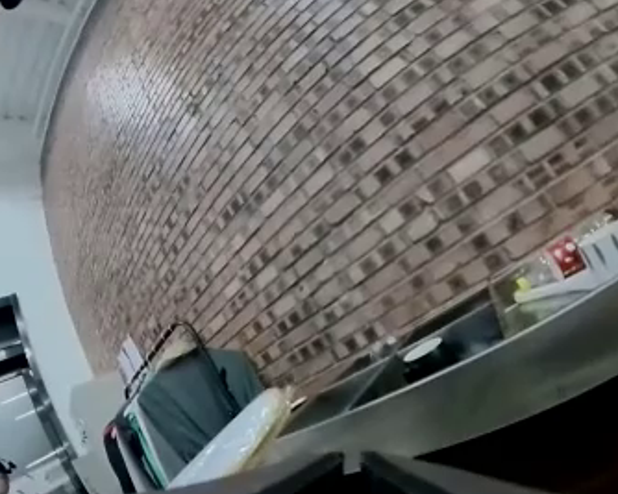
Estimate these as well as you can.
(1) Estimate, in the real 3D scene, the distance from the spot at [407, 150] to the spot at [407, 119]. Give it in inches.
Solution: 3.5 inches
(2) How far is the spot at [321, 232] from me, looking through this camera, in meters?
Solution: 0.866 meters
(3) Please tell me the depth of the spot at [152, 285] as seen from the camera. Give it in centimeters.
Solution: 145.0 centimeters
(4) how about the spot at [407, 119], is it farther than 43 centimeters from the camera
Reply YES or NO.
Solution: YES
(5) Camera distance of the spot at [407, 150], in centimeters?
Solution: 72.0 centimeters
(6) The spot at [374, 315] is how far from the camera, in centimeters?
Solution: 77.5 centimeters
